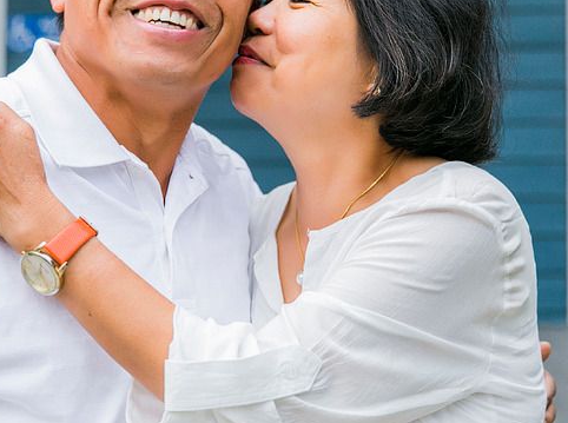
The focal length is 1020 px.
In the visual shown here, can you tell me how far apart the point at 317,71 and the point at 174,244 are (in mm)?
375

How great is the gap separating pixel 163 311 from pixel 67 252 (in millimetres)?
155

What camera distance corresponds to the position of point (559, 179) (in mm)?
4992

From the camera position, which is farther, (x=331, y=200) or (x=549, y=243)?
(x=549, y=243)

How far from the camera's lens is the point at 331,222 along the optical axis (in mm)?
1774

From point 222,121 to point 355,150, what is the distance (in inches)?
125

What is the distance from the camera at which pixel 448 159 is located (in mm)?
1818

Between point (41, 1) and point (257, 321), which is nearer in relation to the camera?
point (257, 321)

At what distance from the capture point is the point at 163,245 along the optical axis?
1.64m

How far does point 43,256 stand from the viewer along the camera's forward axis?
1.39m

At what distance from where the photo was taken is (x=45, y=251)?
139 cm

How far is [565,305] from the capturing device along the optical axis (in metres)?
5.00

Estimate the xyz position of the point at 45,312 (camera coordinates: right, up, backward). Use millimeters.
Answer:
(-344, -147, -1463)

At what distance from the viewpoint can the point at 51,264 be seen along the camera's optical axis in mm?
1392

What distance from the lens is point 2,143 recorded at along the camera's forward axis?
1441 mm

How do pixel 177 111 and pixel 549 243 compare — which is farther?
pixel 549 243

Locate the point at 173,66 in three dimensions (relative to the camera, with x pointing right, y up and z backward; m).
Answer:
(-0.18, 0.23, -1.64)

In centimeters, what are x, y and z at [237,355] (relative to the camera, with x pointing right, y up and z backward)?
(-6, -19, -140)

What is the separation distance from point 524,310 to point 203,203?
22.8 inches

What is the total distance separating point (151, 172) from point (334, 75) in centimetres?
35

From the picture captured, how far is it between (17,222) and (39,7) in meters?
3.62
